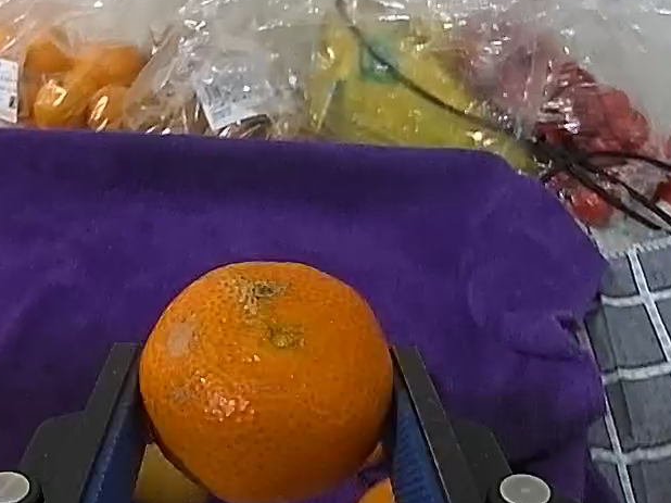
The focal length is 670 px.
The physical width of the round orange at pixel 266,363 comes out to 3.9 centimetres.
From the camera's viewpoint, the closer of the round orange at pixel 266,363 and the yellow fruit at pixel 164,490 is the round orange.
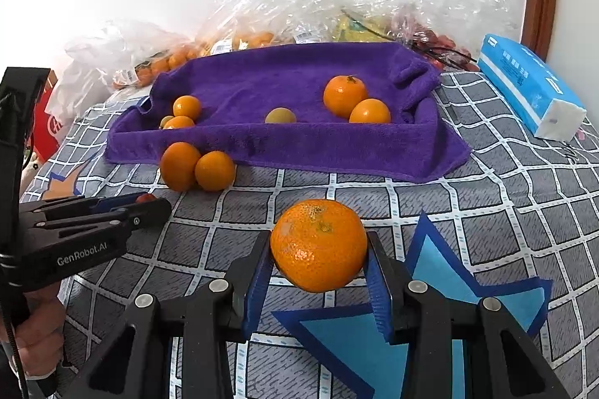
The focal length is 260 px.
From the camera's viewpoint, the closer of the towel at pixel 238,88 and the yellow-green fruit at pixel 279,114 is the yellow-green fruit.
